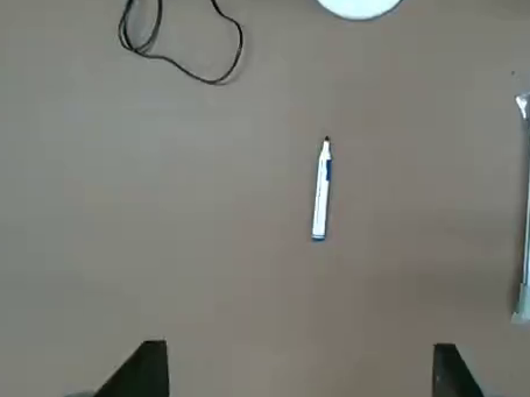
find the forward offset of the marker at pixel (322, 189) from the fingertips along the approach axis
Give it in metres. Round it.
0.44

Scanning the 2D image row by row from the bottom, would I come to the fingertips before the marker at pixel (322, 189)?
yes

